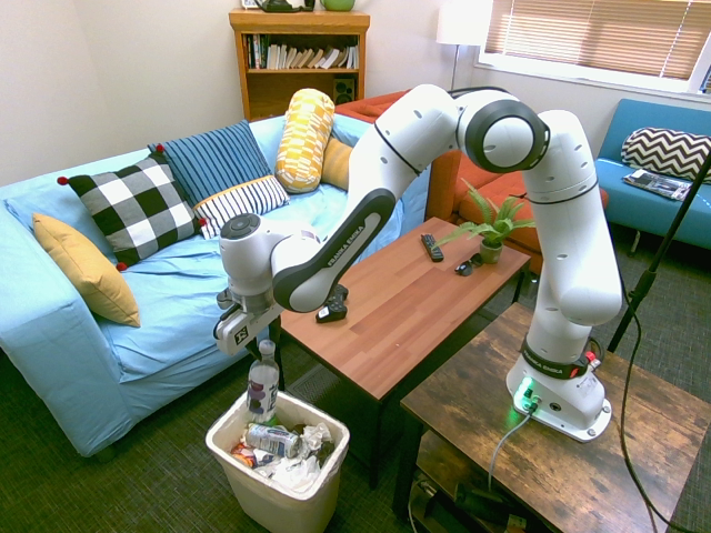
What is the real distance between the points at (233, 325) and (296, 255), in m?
0.20
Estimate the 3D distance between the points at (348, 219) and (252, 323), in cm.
31.8
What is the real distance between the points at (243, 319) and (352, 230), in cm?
29.6
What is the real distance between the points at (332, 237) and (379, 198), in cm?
9.4
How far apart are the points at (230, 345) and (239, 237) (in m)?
0.23
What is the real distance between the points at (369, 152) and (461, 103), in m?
0.16
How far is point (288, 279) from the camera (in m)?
0.70
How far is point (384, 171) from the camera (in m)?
0.68
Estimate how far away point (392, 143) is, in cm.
66.6
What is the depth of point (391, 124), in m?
0.67
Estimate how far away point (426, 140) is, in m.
0.66
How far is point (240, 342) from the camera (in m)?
0.85
